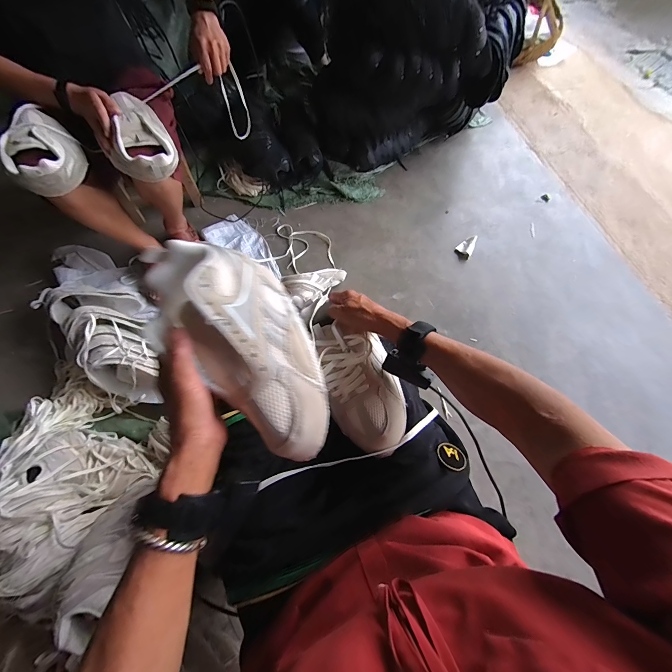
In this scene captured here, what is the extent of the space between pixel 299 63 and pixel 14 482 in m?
2.323

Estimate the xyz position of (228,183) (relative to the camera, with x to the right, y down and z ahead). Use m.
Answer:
(-0.513, -0.731, 1.465)

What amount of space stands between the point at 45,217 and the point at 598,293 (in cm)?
248.1

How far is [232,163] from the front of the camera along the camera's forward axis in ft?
5.014

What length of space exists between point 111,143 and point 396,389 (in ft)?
2.865

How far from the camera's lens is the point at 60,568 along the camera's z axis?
2.016 ft

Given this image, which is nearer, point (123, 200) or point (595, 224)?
point (123, 200)

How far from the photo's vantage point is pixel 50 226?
1.454 metres

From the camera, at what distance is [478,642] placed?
20.7cm

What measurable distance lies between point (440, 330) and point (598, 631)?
103.5 cm

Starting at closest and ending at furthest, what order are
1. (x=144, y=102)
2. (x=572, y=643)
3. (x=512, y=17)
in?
(x=572, y=643) → (x=144, y=102) → (x=512, y=17)

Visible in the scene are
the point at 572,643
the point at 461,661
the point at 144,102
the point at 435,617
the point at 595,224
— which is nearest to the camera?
the point at 572,643

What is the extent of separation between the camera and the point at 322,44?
1.616 metres

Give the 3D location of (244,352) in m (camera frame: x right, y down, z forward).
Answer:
(-0.084, 0.015, 0.281)

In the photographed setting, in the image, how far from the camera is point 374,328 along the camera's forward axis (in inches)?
17.52

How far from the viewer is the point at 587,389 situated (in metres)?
1.129

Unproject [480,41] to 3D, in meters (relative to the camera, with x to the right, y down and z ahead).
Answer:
(0.497, -1.010, 1.051)

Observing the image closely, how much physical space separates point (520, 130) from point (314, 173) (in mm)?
1206

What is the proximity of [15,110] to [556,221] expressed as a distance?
193.3cm

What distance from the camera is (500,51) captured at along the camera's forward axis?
3.995 ft

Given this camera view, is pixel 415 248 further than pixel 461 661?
Yes

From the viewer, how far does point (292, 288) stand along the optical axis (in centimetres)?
103.9
